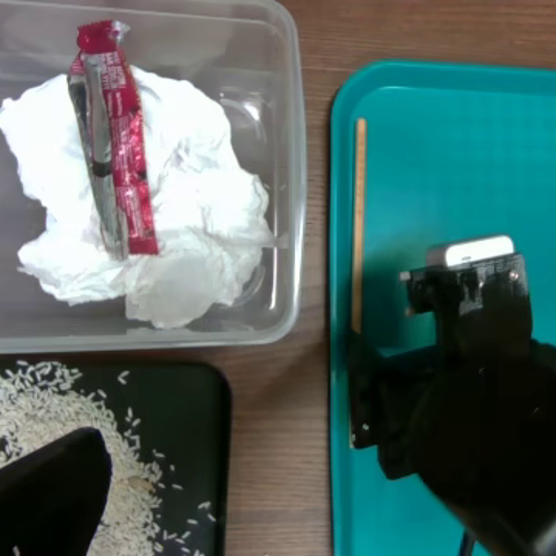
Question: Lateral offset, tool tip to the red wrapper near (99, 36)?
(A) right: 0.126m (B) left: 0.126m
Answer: (B)

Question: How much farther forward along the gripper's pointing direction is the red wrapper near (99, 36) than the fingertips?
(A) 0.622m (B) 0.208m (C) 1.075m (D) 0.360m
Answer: (B)

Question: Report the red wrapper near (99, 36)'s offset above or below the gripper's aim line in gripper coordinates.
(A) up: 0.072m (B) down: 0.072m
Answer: (A)

